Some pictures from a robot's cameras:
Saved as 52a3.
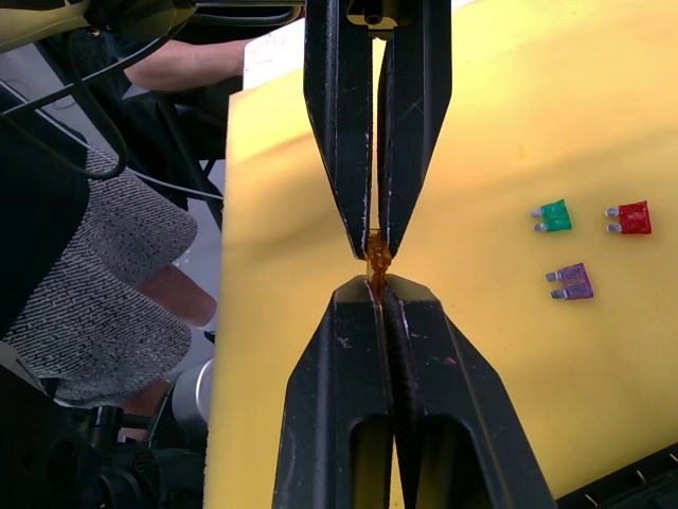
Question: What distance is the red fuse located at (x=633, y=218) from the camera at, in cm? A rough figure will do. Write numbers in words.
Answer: Twenty-one centimetres.

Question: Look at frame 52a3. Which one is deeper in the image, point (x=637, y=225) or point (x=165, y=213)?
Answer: Point (x=165, y=213).

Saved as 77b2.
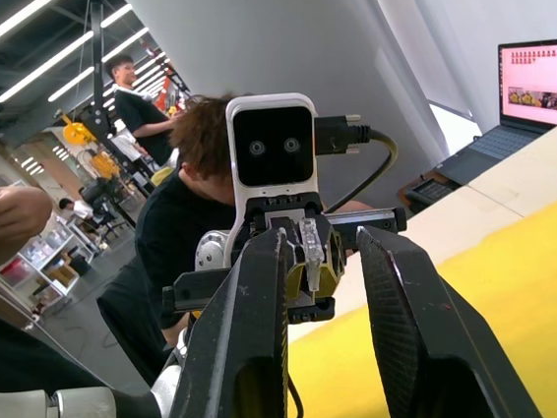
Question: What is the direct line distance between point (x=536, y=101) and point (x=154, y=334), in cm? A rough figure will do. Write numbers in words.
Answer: One hundred twenty-four centimetres.

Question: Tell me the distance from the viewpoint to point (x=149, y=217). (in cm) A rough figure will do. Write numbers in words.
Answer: Eighty-nine centimetres.

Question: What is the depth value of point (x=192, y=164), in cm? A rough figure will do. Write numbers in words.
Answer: Eighty-one centimetres.

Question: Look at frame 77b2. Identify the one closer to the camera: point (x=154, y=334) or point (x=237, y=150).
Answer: Point (x=237, y=150).

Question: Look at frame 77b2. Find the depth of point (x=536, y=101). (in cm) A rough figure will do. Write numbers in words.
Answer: One hundred six centimetres.

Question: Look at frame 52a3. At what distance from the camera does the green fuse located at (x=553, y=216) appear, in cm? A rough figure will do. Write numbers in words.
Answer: Twenty-three centimetres.

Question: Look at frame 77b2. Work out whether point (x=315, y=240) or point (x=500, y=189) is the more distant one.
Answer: Point (x=500, y=189).

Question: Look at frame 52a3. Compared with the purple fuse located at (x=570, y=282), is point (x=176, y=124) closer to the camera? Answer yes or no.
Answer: No.

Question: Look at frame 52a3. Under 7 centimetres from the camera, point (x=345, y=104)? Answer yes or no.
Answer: No.

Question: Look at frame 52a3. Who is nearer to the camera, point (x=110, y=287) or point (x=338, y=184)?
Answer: Point (x=338, y=184).

